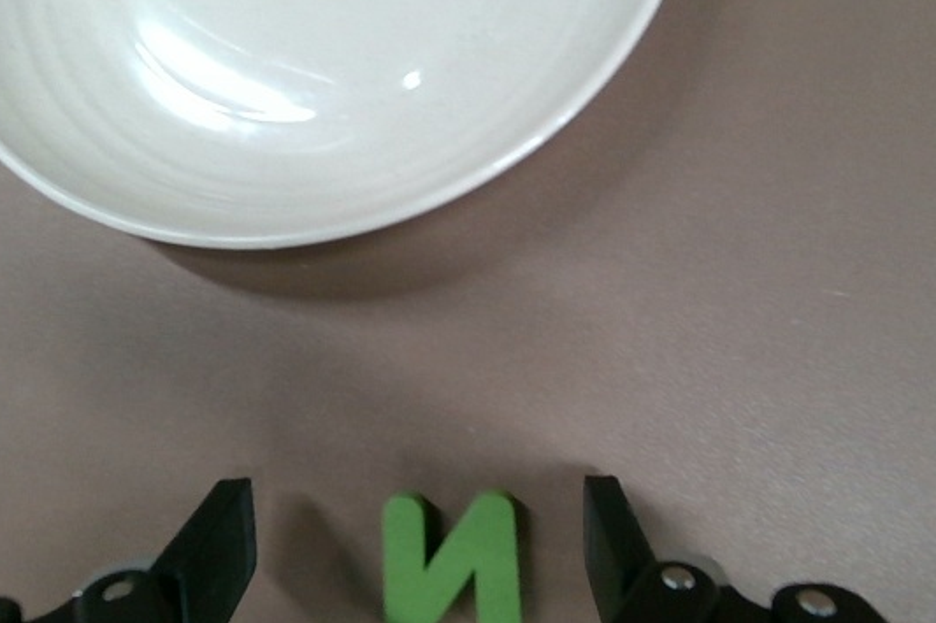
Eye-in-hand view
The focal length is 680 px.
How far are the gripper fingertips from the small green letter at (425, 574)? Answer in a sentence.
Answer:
The small green letter at (425, 574) is located 18 mm from the end effector's fingertips.
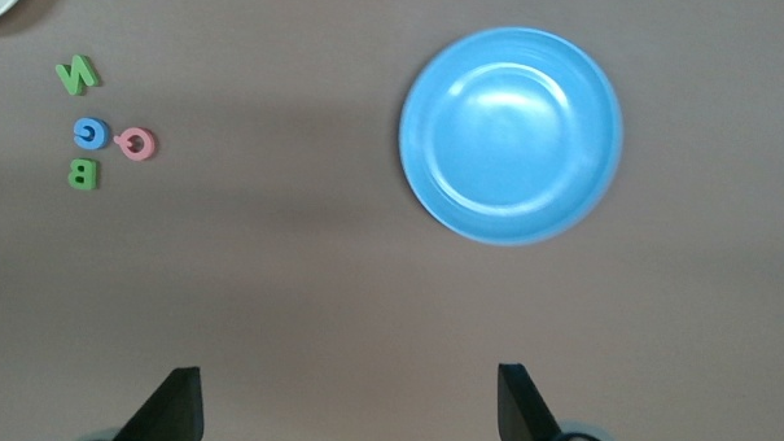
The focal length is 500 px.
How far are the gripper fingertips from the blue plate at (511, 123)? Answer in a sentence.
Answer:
The blue plate at (511, 123) is located 357 mm from the end effector's fingertips.
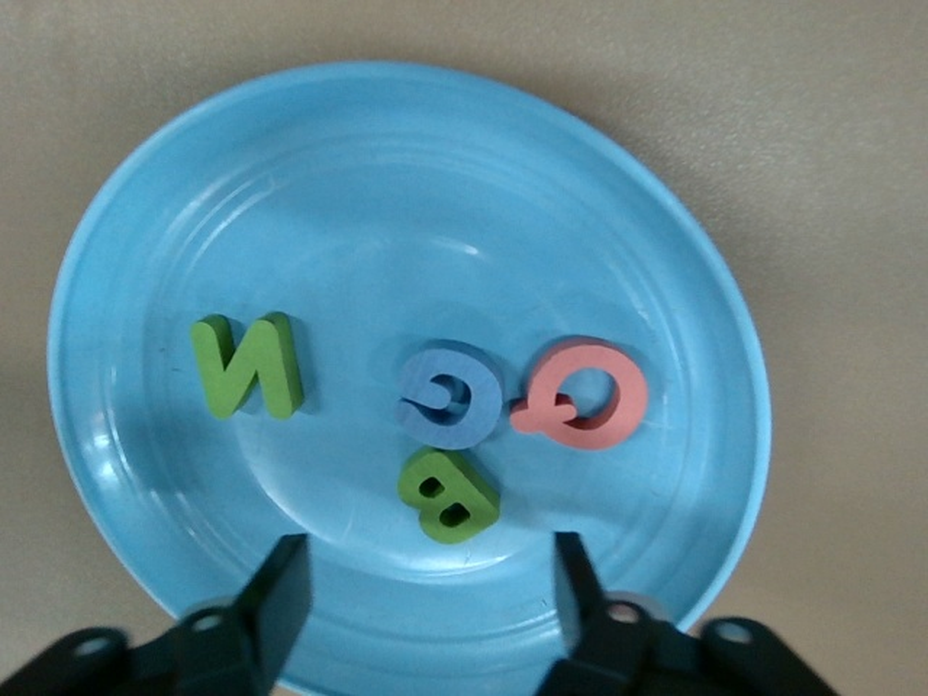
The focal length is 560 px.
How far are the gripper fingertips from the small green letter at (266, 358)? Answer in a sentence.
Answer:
The small green letter at (266, 358) is located 75 mm from the end effector's fingertips.
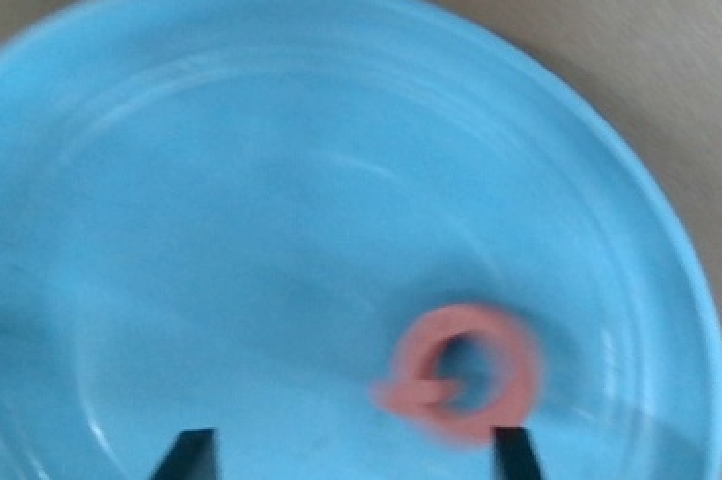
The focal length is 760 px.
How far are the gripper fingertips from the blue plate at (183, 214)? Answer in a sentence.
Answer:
The blue plate at (183, 214) is located 69 mm from the end effector's fingertips.
